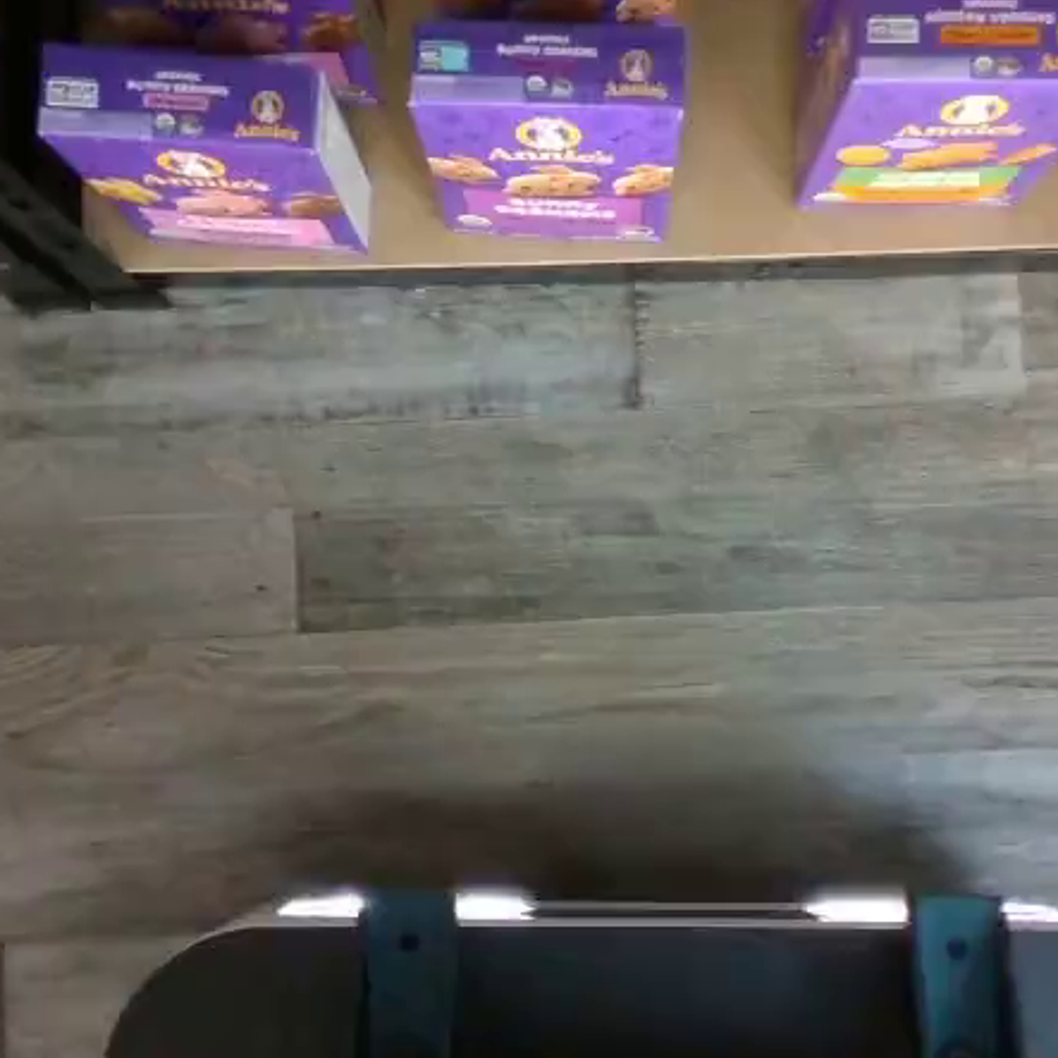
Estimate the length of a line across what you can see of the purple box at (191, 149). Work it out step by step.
Actual size ~ 17.2 cm
Edge pixels: (47, 142), (359, 158)
Apparent size = sqrt((359 - 47)**2 + (158 - 142)**2) = 312 px
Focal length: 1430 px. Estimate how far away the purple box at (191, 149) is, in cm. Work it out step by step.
Depth = focal length * actual size / apparent size = 1430 * 17.2 / 312 = 78.8 cm
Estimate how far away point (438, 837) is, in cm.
96.4
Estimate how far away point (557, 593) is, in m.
0.976
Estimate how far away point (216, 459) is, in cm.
98.5
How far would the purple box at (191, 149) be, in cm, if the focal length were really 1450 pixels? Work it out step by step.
Depth = focal length * actual size / apparent size = 1450 * 17.2 / 312 = 79.9 cm
